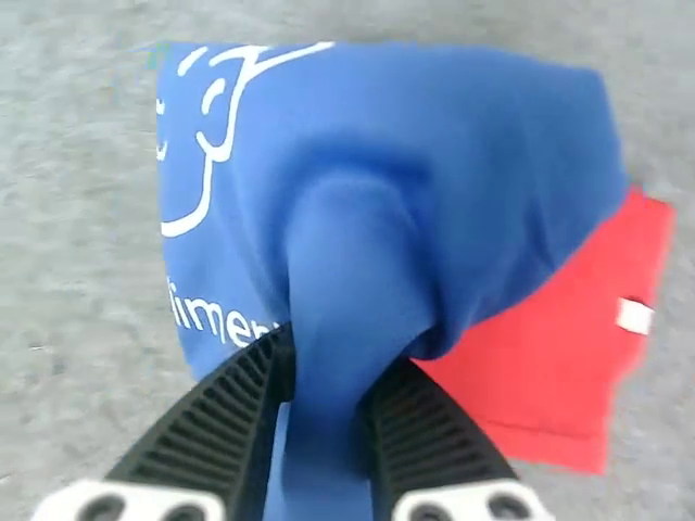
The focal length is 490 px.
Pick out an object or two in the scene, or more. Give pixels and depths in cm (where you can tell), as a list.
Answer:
- blue shirt [391,185]
- red shirt [554,359]: 26.0 cm

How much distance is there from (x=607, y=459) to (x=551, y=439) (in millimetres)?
80

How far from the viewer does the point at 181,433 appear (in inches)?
3.57

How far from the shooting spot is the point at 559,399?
0.849 feet

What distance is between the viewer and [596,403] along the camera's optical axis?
25.9 cm

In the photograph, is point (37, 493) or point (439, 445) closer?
point (439, 445)

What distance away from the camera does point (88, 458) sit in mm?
288

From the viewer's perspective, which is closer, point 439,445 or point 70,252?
point 439,445

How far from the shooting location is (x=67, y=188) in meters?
0.300

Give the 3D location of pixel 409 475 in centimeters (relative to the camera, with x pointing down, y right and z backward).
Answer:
(3.7, 0.9, -8.3)

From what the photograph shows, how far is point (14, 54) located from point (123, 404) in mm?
228

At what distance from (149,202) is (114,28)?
0.114 meters

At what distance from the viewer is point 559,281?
26.2 cm

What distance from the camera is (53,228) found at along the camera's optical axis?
0.298 m

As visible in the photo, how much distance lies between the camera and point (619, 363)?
0.261 meters

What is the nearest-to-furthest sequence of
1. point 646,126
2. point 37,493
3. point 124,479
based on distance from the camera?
1. point 124,479
2. point 37,493
3. point 646,126

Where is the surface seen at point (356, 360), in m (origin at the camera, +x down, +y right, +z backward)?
(0.023, 0.000, -0.112)

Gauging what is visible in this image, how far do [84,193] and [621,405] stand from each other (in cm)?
35.9
